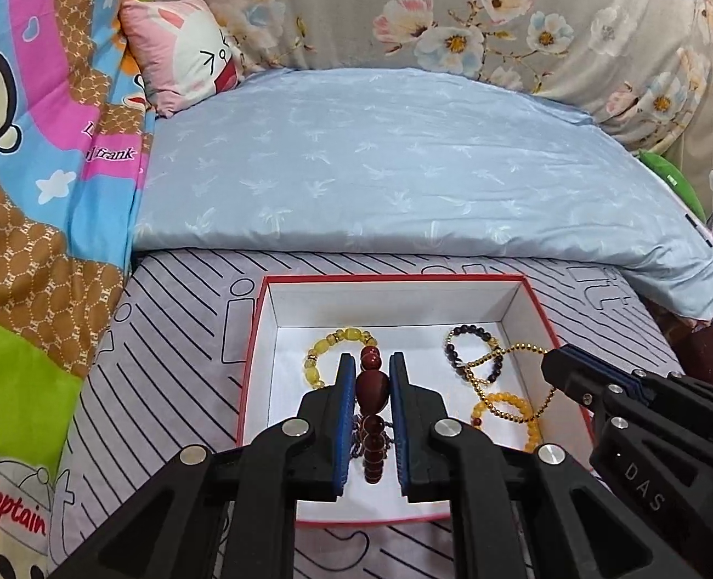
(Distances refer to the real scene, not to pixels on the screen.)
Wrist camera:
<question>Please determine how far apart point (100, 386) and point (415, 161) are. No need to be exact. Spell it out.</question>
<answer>fifty-one centimetres</answer>
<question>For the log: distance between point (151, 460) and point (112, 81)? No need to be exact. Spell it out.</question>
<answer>sixty-seven centimetres</answer>
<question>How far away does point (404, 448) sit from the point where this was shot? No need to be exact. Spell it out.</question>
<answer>seven centimetres</answer>
